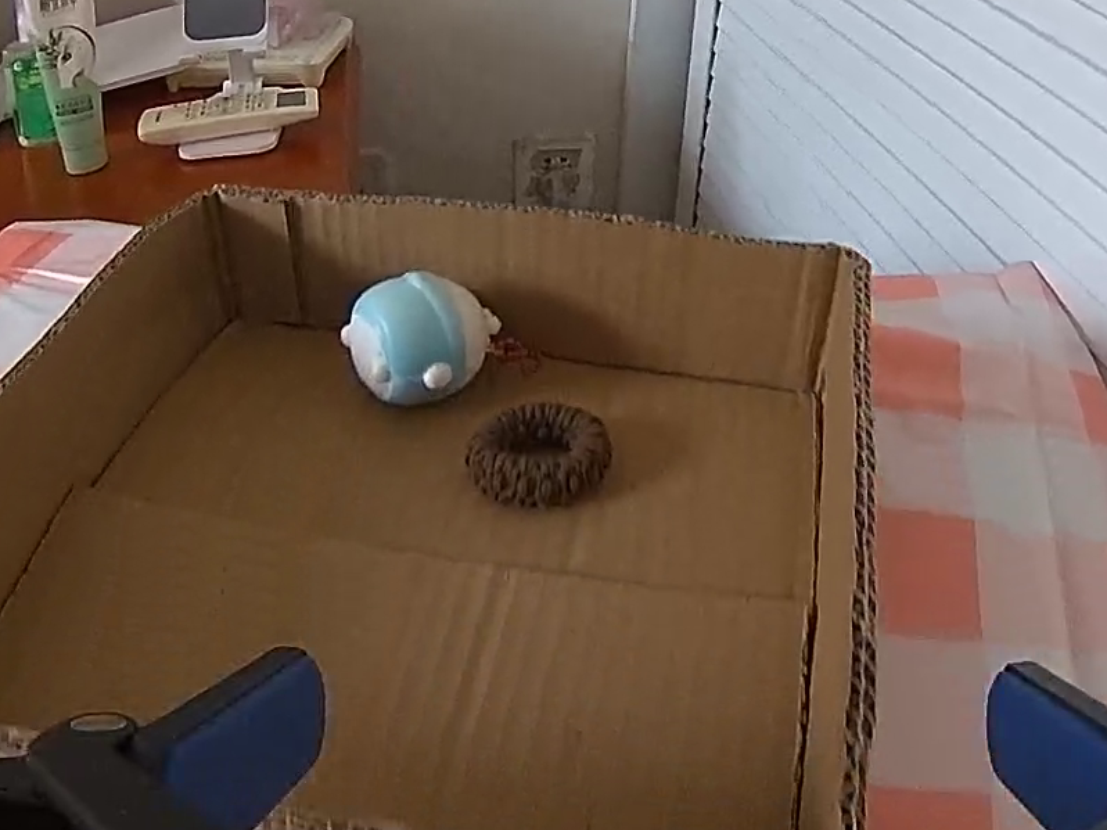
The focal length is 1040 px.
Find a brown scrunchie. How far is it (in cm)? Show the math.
Location: (543, 453)
Edges: (467, 455), (610, 455)
Size in the image = 610 - 467 = 143 px
Physical size ~ 4.6 cm
Distance = focal length * physical size / size in the image = 1040 * 4.6 / 143 = 33.5 cm
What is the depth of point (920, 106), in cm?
59.5
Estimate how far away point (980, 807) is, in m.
0.26
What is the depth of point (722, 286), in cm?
37.1
